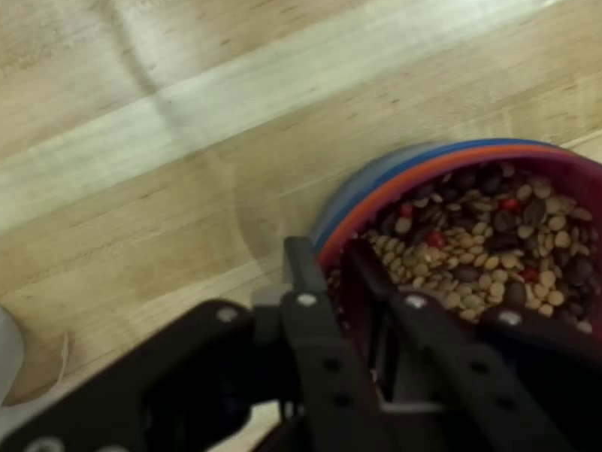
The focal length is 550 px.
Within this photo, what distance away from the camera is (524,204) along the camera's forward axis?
0.219 m

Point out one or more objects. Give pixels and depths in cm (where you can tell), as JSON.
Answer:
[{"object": "orange-red band", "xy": [361, 206]}, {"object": "dried beans", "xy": [472, 256], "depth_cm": 22.4}]

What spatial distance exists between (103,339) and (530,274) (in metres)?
0.178

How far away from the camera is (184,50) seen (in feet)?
0.647

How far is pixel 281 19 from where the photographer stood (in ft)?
0.650

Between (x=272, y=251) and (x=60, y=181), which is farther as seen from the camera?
(x=272, y=251)

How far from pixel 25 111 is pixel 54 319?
0.091 meters

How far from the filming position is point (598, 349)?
0.117m

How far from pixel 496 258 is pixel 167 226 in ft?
0.426

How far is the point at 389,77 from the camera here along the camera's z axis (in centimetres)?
21.1

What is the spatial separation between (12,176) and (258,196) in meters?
0.098

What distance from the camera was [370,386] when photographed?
0.307ft

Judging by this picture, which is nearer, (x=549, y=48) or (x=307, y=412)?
(x=307, y=412)

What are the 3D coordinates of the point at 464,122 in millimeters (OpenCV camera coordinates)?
(62, -40, 222)

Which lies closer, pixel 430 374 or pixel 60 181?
pixel 430 374

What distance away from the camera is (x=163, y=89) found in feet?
0.660

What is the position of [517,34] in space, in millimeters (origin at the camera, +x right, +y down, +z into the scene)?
(78, -70, 212)

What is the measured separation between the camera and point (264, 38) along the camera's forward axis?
0.656ft
